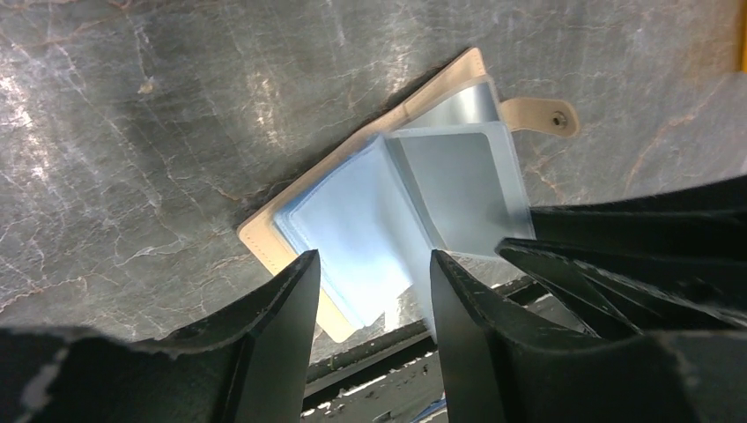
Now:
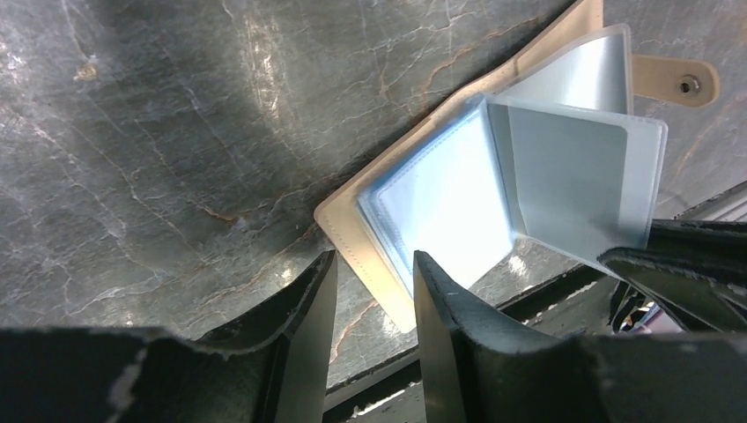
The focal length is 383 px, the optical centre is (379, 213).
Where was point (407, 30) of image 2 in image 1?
[367, 62]
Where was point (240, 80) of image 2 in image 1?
[246, 96]
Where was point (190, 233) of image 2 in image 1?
[206, 208]
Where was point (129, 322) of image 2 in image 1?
[157, 277]
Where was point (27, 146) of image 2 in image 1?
[104, 136]
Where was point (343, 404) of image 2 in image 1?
[329, 387]
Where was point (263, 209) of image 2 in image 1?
[261, 193]
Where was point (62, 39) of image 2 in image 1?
[134, 66]
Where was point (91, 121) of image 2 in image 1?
[146, 120]
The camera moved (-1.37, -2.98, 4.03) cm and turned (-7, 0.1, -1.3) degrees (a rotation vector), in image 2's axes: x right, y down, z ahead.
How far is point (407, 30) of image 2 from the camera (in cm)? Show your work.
In image 1: (367, 62)
Lens distortion: small
Without the rotation = (367, 62) rotated by (7, -0.1, 1.3) degrees = (370, 5)
Disparity in x = 370 - 407 = -37 px
Pixels from centre = 370 - 379 = -9 px
Depth = (focal length * move right - pixels from centre * move ahead) / disparity = (383 * (-1.37) - (-9) * 4.03) / (-37) = (-524.71 - (-36.27)) / (-37) = -488.44 / (-37) = 13.2 cm
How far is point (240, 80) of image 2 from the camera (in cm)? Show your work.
In image 1: (246, 96)
Lens distortion: small
Without the rotation = (246, 96) rotated by (7, -0.1, 1.3) degrees = (242, 39)
Disparity in y = 39 - 80 = -41 px
Pixels from centre = 39 - 213 = -174 px
Depth = (focal length * move down - pixels from centre * move ahead) / disparity = (383 * (-2.98) - (-174) * 4.03) / (-41) = (-1141.34 - (-701.22)) / (-41) = -440.12 / (-41) = 10.7 cm
